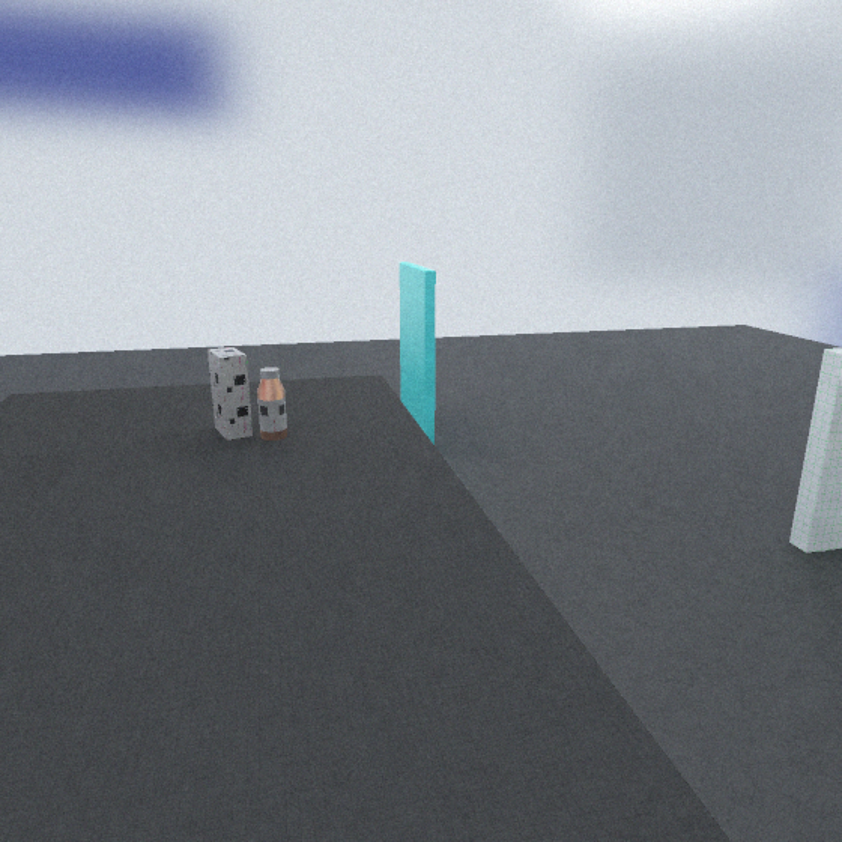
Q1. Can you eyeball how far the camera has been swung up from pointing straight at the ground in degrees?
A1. 73

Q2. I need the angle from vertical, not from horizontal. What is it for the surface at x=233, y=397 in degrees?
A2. 0

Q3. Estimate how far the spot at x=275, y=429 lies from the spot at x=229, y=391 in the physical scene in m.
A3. 0.096

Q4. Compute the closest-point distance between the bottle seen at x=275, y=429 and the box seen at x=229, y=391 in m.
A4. 0.014

